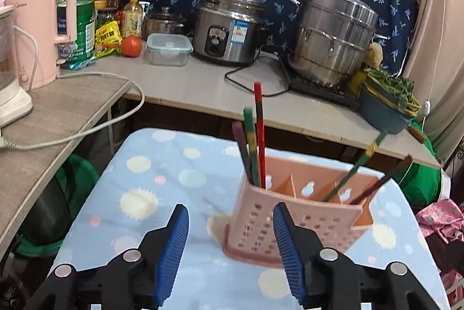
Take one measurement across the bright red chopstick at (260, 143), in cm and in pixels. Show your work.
Physical span ≈ 11.0 cm
Opposite edges: (257, 81), (263, 188)
Span in the image = √((263 − 257)² + (188 − 81)²) = 107 px
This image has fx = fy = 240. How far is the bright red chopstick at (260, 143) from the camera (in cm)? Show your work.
Depth = focal length × physical span ÷ span in the image = 240 × 11.0 ÷ 107 = 24.7 cm
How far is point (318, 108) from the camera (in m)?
0.732
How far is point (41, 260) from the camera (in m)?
0.381
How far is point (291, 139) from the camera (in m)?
0.657
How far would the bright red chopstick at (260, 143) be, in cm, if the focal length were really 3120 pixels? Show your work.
Depth = focal length × physical span ÷ span in the image = 3120 × 11.0 ÷ 107 = 320.7 cm
